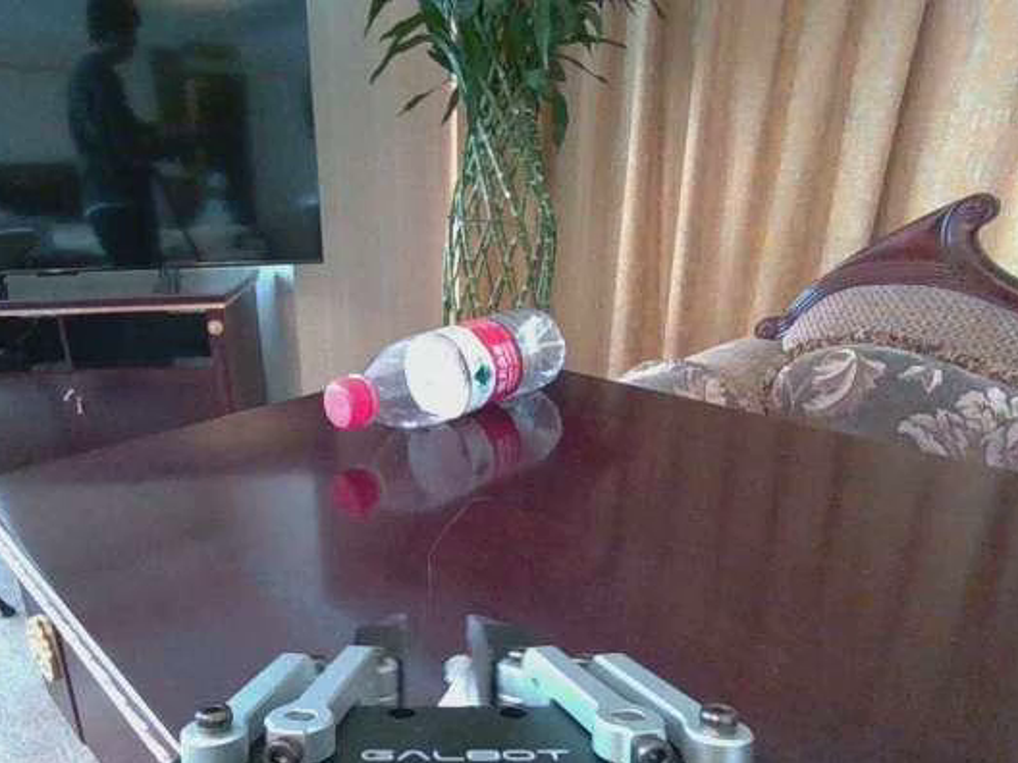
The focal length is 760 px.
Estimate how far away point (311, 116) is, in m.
2.143
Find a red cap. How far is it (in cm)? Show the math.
Location: (353, 403)
Opposite edges: (324, 402), (376, 402)
Size in the image = 376 - 324 = 52 px
Real size ≈ 3.3 cm
Distance from the camera = focal length × real size / size in the image = 760 × 3.3 / 52 = 48.2 cm
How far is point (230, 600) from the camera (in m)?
0.341
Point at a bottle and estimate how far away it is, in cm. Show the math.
Location: (434, 376)
Opposite edges: (431, 333), (455, 416)
Size in the image = √((455 - 431)² + (416 - 333)²) = 86 px
Real size ≈ 5.9 cm
Distance from the camera = focal length × real size / size in the image = 760 × 5.9 / 86 = 52.1 cm
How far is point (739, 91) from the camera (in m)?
2.063
